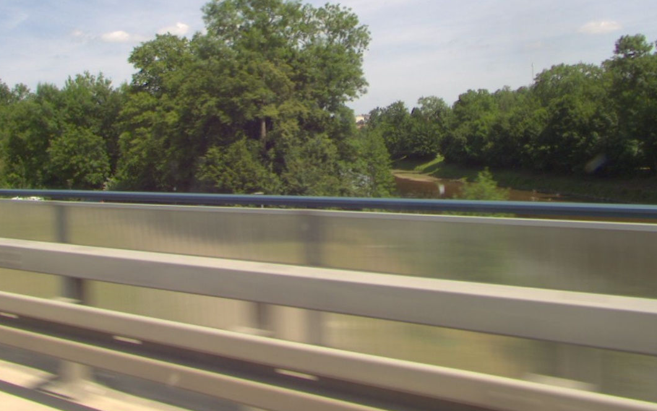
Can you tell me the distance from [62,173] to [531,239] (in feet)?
231

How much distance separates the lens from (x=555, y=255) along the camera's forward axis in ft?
10.5

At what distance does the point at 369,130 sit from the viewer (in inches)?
2578

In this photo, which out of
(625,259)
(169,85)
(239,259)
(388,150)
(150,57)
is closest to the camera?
(625,259)

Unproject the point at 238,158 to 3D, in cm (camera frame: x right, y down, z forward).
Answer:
(-657, -323, 4331)

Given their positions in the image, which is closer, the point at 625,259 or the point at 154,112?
the point at 625,259

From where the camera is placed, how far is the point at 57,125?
66722mm

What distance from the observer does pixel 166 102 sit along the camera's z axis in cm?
4904

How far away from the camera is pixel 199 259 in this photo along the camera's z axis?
14.0 feet

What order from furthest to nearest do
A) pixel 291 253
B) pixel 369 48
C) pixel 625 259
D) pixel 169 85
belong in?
1. pixel 369 48
2. pixel 169 85
3. pixel 291 253
4. pixel 625 259

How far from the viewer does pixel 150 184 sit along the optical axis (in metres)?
66.9

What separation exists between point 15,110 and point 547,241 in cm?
8282

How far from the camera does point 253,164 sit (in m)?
42.8

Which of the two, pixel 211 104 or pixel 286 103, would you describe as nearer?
pixel 211 104

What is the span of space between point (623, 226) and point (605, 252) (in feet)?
0.53

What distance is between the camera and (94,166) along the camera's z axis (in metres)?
69.1

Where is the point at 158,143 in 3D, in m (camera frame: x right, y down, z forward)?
(-15.30, -5.28, 52.94)

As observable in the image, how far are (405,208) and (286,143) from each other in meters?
42.0

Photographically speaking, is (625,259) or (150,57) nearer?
(625,259)

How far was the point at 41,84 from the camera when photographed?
2664 inches

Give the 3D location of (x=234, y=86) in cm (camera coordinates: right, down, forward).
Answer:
(-688, -826, 4325)

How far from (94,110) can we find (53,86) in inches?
213

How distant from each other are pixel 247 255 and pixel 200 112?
41240 millimetres
